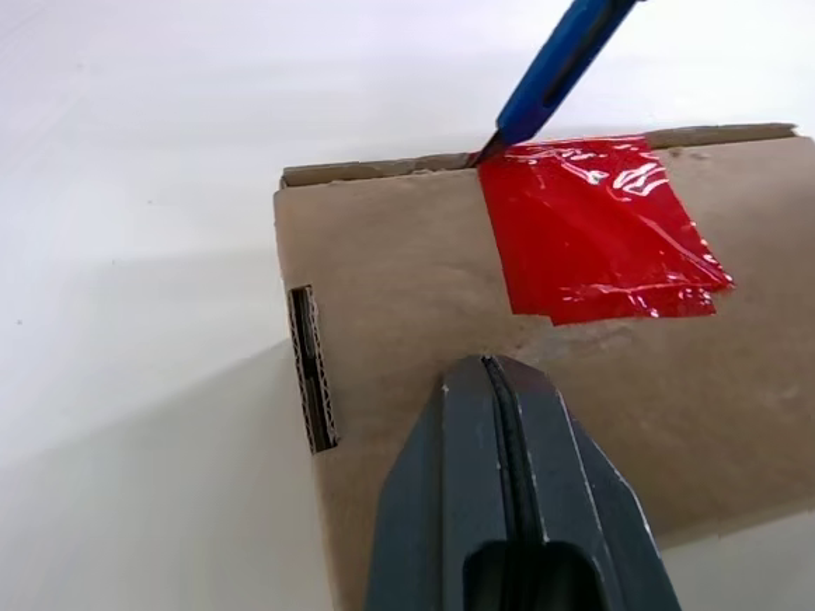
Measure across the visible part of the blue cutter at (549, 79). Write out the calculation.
Physical size ≈ 1.0 cm
Endpoints: (530, 65), (569, 93)
Apparent size = √((569 − 530)² + (93 − 65)²) = 48 px
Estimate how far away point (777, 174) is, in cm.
13.8
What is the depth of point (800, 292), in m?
0.119
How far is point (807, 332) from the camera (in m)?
0.114
